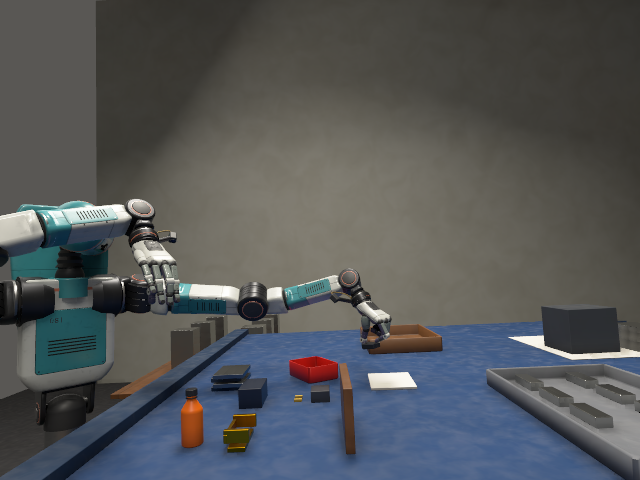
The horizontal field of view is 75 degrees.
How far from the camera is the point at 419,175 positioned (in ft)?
17.560

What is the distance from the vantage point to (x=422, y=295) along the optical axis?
523.2 cm

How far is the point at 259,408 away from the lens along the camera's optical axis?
3.519 ft

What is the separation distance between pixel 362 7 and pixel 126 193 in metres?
3.930

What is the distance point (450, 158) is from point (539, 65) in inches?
67.12

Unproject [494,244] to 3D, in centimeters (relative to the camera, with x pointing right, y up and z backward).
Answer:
(219.6, -5.7, -527.1)

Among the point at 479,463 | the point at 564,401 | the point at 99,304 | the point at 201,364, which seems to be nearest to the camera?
the point at 479,463

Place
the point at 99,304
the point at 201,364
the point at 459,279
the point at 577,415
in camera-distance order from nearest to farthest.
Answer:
the point at 577,415
the point at 99,304
the point at 201,364
the point at 459,279

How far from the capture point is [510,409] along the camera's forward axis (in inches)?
38.55

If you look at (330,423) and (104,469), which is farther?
(330,423)

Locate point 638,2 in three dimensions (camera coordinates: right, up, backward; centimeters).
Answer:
(417.9, 311.6, -549.7)

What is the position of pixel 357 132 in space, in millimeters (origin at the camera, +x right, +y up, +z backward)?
(484, 1387, -5406)

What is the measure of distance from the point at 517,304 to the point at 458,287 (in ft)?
2.477

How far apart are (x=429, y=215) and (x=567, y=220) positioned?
5.693 feet

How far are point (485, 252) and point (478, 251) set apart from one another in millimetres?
88

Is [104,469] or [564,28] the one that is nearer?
[104,469]

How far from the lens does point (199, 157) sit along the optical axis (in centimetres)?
540.6

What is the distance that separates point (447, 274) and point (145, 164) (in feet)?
13.458

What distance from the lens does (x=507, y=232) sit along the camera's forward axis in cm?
528.1

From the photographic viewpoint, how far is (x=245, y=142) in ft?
17.762

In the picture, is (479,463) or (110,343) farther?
(110,343)

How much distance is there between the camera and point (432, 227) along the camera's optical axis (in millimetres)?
5298

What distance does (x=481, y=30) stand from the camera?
549.3 cm
